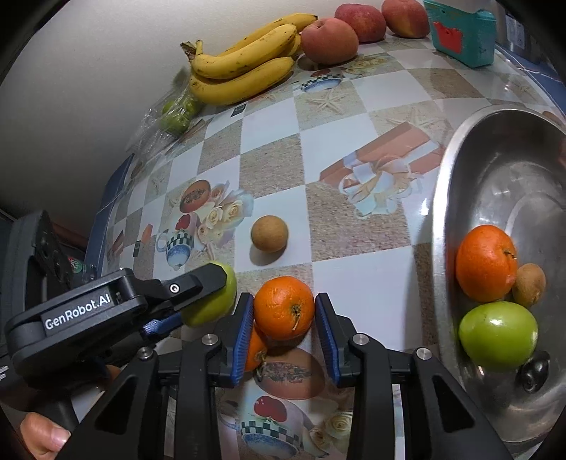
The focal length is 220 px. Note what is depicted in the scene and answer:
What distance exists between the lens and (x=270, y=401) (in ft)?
0.41

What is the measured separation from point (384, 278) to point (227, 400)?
15.2cm

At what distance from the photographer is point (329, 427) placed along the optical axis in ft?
0.34

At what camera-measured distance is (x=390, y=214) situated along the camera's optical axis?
128 millimetres

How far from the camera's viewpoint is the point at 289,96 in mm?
209

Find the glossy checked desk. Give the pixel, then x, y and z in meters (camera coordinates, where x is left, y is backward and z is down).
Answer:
(276,117), at (0.006, -0.207, -0.136)

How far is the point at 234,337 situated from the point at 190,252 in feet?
0.49

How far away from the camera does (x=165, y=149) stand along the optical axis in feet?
1.09

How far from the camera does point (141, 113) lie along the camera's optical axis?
15.03 inches

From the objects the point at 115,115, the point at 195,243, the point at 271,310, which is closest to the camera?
the point at 271,310

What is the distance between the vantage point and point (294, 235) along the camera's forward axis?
0.16 meters

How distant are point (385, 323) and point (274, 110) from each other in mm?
231

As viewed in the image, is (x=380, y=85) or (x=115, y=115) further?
(x=115, y=115)

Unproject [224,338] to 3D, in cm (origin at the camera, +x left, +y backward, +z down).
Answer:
(2.3, -8.0, 3.8)

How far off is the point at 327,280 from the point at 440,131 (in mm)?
149

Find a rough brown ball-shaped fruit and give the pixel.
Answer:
[269, 234]

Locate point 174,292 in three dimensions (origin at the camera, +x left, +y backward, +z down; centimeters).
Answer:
(5.8, -10.4, 2.6)

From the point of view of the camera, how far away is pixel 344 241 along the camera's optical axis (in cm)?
13.9

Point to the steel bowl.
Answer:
[495, 170]

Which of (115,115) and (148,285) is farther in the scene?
(115,115)
